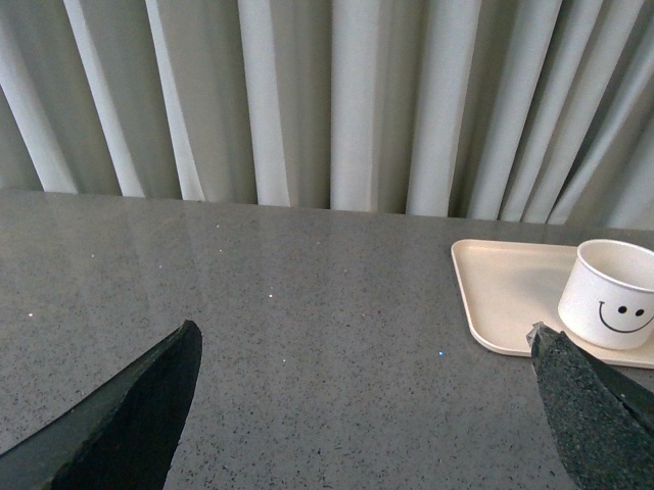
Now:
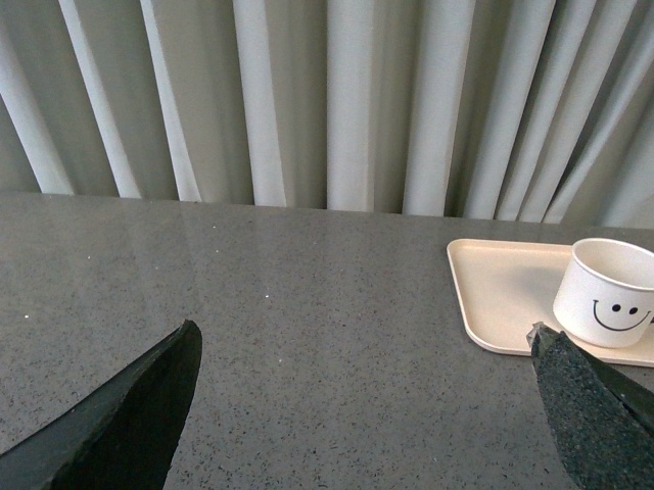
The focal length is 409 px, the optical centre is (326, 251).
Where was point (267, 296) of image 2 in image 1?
[270, 296]
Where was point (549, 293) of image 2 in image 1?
[554, 294]
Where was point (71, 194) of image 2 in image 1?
[74, 193]
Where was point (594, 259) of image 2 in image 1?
[599, 261]
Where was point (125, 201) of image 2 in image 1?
[128, 200]
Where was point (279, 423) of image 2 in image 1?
[283, 423]
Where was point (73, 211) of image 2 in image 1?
[76, 210]
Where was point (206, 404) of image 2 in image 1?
[211, 404]
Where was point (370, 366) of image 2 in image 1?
[374, 367]
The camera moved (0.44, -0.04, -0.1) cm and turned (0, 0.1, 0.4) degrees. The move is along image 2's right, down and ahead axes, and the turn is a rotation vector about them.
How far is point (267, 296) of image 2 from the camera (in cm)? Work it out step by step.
Same point in image 1: (270, 296)
Lens distortion: small
With the camera's turn undone = (270, 296) rotated by (0, -0.1, -0.4) degrees = (270, 296)
Shift in x = 270 - 267 = 3 px, too small to triangulate
Estimated depth ≈ 49.7 cm
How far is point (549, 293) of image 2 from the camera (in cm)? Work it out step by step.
Same point in image 1: (554, 294)
Lens distortion: small
With the camera's turn undone = (554, 294) rotated by (0, -0.1, -0.4) degrees = (553, 292)
Shift in x = 553 - 549 = 4 px, too small to triangulate
Estimated depth ≈ 50.6 cm
